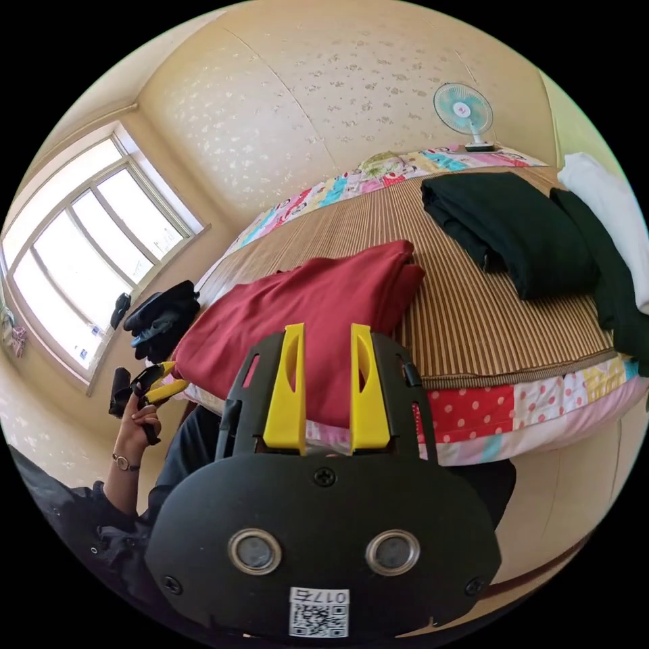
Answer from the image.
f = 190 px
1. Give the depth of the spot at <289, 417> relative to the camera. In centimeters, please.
6.8 centimeters
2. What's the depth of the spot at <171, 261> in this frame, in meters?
1.111 meters
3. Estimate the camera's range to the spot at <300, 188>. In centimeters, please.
119.5 centimeters
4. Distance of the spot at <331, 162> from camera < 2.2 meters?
yes
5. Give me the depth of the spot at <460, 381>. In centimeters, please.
13.5 centimeters
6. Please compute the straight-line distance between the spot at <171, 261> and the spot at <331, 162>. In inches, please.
54.3 inches
